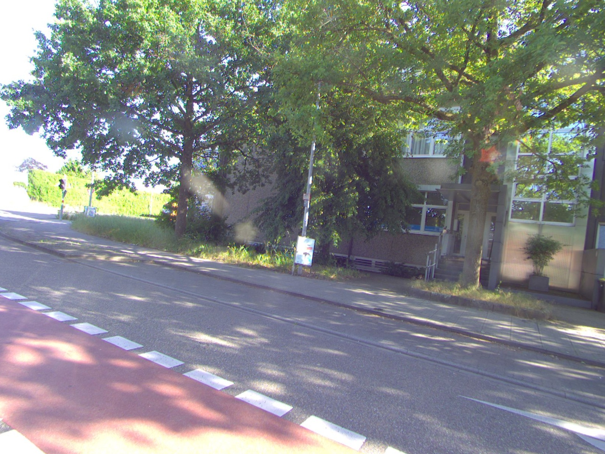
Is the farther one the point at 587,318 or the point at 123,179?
the point at 123,179

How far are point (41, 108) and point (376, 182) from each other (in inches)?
522

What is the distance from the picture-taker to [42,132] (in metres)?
14.1

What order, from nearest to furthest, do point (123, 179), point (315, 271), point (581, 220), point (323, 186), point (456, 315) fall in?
point (456, 315), point (315, 271), point (323, 186), point (581, 220), point (123, 179)

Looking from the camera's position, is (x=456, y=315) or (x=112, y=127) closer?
(x=456, y=315)

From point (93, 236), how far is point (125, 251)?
17.0 ft

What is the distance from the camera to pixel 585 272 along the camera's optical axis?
15.2m

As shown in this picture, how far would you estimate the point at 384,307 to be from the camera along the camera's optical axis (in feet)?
28.7

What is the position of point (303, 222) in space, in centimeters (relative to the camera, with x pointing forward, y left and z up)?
(1225, -4, 14)

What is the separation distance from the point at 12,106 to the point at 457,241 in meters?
18.8

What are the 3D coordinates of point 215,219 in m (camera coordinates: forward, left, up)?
(18.92, 4.46, 0.38)

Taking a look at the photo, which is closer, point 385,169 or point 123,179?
point 385,169

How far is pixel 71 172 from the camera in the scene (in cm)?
6800

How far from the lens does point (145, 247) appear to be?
15170mm

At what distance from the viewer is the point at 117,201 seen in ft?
235

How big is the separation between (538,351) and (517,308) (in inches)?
107

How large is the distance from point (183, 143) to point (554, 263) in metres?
18.2

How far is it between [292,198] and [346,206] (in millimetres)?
2526

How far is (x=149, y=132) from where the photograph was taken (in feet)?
50.4

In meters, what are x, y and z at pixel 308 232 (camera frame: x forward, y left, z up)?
(14.03, -0.23, -0.20)

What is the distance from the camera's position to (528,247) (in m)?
16.7

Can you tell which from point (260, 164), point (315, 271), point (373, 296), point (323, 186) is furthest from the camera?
point (260, 164)

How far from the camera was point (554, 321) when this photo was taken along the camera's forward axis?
9.26 metres
